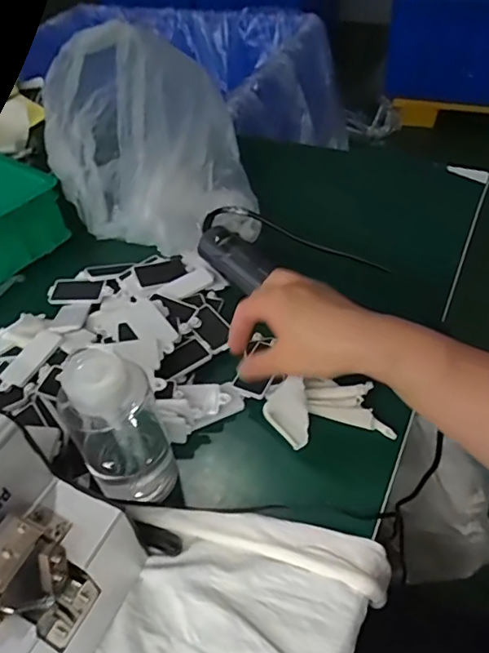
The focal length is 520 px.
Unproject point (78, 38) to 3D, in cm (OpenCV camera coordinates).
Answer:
(-17.3, -30.0, 54.4)

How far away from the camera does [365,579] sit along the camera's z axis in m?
0.35

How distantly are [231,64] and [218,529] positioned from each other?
113.1 cm

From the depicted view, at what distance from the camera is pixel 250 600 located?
0.35 m

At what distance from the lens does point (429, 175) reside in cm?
71.0

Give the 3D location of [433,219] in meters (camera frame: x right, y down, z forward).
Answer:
(0.280, -0.159, 0.769)

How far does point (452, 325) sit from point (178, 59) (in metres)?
0.74

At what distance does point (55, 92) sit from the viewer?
60.3 cm

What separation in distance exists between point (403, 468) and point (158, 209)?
585mm

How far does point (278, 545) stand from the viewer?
36.8cm

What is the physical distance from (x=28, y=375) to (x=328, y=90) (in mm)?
958

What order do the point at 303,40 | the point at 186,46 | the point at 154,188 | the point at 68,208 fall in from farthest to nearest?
1. the point at 186,46
2. the point at 303,40
3. the point at 68,208
4. the point at 154,188

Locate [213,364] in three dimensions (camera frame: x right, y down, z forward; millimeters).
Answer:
(-29, 35, 487)

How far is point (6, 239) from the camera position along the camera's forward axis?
1.884 feet

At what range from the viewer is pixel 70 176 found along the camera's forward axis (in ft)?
1.98

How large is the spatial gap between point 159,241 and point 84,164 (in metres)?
0.13

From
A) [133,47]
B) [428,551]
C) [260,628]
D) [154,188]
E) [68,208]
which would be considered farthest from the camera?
[428,551]

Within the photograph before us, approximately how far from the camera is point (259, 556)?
14.47 inches

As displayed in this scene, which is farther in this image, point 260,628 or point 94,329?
point 94,329

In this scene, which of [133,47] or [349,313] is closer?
[349,313]

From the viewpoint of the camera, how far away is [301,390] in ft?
1.43

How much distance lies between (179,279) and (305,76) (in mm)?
667

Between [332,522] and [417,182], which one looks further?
[417,182]
